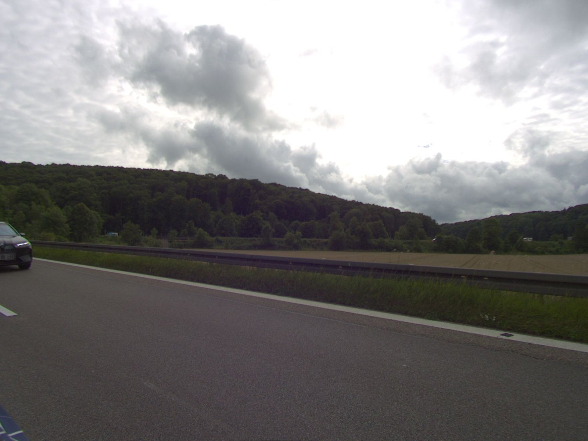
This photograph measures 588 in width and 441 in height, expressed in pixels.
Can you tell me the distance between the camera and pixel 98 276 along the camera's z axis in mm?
11021

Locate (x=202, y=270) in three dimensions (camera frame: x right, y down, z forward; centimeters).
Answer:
(-246, 130, 968)

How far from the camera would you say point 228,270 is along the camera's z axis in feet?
30.9

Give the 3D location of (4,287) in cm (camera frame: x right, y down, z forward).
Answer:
(-739, 164, 899)

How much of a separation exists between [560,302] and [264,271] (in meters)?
5.69

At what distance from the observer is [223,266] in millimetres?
9923

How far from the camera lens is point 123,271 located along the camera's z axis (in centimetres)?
1193

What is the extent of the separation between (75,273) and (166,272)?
358cm

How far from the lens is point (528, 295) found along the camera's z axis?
17.8 ft

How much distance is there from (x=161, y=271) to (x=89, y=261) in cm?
514

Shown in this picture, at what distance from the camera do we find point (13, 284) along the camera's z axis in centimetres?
940

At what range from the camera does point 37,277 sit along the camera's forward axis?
427 inches

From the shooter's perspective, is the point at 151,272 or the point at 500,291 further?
the point at 151,272

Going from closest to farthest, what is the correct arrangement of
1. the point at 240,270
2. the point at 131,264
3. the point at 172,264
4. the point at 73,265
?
the point at 240,270
the point at 172,264
the point at 131,264
the point at 73,265

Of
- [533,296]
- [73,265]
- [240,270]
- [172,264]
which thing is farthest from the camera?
[73,265]

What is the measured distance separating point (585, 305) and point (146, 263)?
1064cm

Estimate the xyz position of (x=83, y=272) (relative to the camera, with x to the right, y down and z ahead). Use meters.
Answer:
(-7.10, 1.68, 12.02)

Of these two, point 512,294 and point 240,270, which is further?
point 240,270

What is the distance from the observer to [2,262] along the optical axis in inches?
546

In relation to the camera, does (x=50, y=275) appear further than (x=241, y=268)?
Yes

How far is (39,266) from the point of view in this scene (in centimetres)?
1374

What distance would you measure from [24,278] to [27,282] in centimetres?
134

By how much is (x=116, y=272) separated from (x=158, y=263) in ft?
5.84
